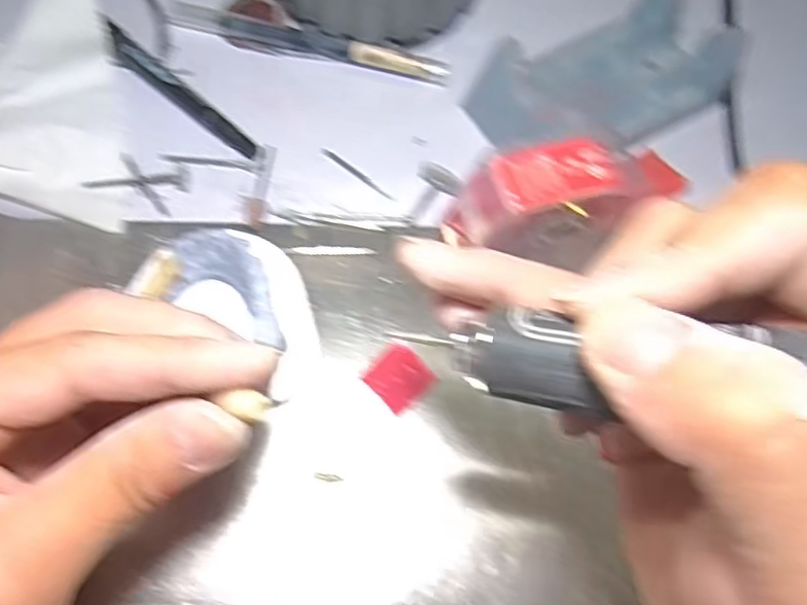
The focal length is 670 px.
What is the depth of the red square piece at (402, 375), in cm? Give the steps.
Edges: (378, 354), (420, 398)
Physical span across the view ≈ 2.4 cm
Span in pixels = √((420 − 378)² + (398 − 354)²) = 61 px
Depth = focal length × physical span / span in pixels = 670 × 2.4 / 61 = 26.4 cm
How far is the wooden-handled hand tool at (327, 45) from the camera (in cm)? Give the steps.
Edges: (170, 17), (449, 71)
Physical span across the view ≈ 14.0 cm
Span in pixels = √((449 − 170)² + (71 − 17)²) = 284 px
Depth = focal length × physical span / span in pixels = 670 × 14.0 / 284 = 33.0 cm
